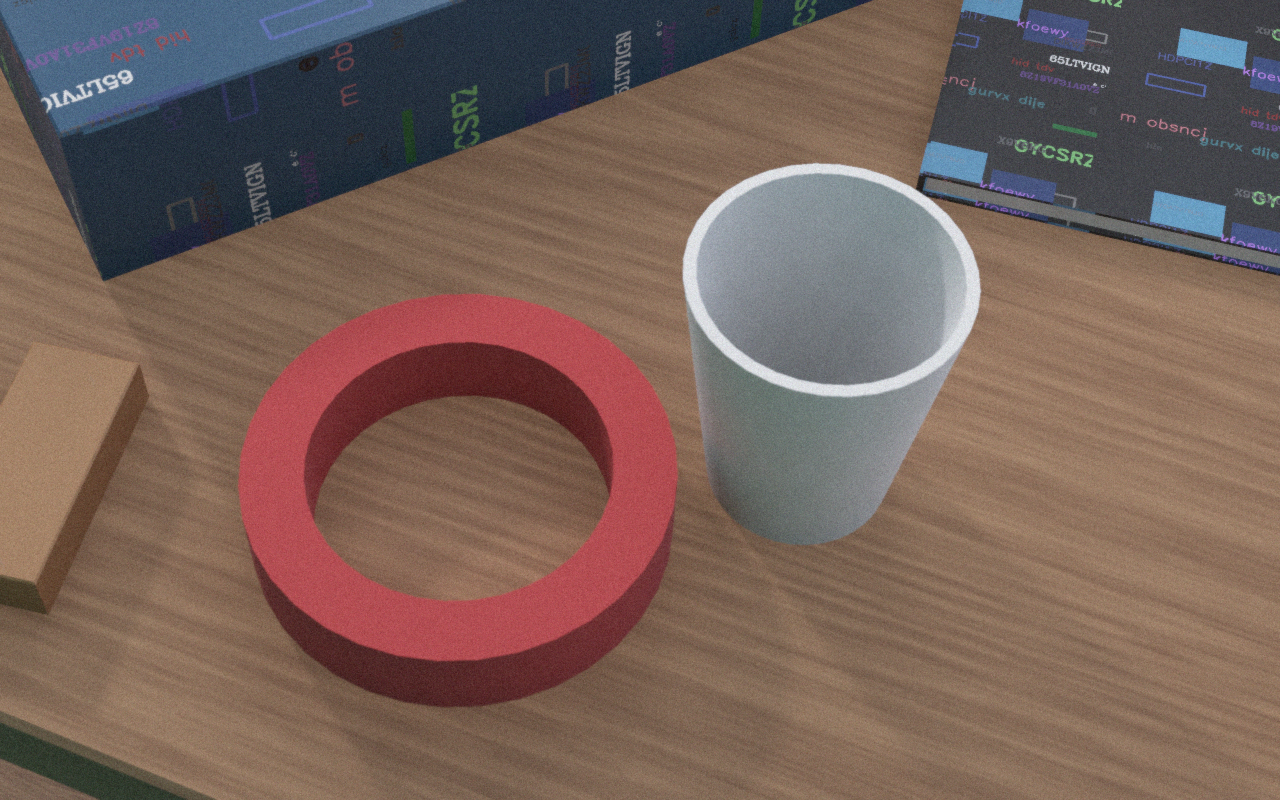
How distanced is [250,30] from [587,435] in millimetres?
139

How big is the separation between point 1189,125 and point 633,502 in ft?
0.716

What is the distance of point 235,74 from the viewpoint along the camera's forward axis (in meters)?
0.508

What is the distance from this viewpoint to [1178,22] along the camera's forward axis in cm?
60.2

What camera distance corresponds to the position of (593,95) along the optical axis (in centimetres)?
58.3

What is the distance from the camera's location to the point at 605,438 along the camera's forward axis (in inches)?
19.46

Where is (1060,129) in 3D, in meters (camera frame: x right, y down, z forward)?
(0.123, -0.079, 0.574)

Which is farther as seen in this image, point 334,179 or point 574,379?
point 334,179

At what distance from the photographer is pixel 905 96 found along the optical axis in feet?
1.944

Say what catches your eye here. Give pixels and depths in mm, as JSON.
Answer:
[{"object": "block", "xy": [58, 462], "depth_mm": 489}, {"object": "cup", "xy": [827, 317], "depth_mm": 501}]

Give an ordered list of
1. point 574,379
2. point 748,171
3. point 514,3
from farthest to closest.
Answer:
1. point 748,171
2. point 514,3
3. point 574,379

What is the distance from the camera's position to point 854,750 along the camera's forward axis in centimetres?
46.8

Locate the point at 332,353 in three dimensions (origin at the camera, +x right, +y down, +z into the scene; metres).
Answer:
(-0.078, -0.012, 0.500)

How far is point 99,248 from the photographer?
0.530m

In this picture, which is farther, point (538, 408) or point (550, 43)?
point (550, 43)

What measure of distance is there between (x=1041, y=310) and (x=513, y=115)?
16.2cm

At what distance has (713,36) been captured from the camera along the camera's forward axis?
590 mm

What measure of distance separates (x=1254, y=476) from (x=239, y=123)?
284mm
